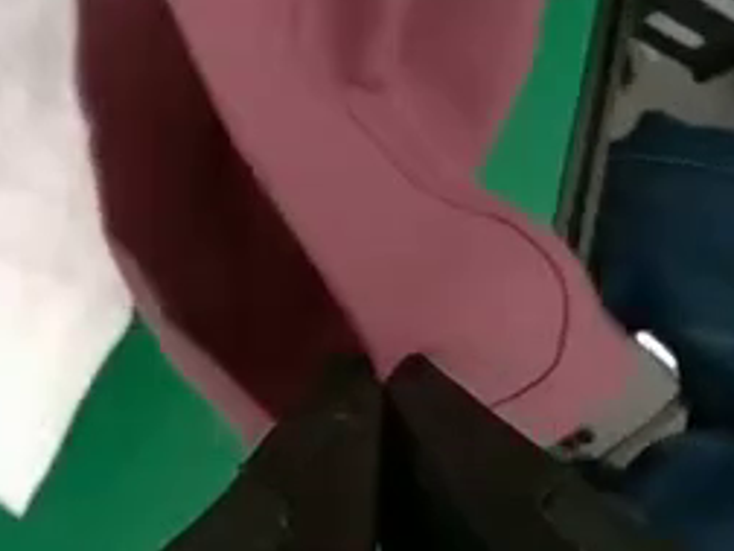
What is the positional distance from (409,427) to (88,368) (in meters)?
0.202

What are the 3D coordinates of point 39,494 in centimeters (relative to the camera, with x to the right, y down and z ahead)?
(-10.5, 7.0, 29.3)

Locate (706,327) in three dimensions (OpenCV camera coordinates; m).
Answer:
(0.234, 0.036, 0.689)

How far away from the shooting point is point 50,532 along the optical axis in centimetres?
29.2

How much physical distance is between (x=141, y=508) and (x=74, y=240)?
9.8cm

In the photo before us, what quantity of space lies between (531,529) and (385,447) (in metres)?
0.023

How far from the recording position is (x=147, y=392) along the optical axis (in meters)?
0.315

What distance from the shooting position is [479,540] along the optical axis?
67 millimetres

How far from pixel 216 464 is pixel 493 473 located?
10.19 inches

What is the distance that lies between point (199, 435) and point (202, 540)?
0.265m

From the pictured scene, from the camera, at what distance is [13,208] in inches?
10.01

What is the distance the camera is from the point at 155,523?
309mm

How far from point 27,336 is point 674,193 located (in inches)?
20.73

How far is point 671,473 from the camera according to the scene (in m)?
0.617

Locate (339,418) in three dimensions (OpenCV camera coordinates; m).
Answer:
(-0.003, 0.013, 0.086)

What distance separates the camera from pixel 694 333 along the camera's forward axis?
2.277 feet

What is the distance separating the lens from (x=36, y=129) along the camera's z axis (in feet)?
0.848

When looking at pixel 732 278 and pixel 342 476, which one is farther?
pixel 732 278

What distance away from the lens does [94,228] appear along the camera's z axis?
26.6 cm
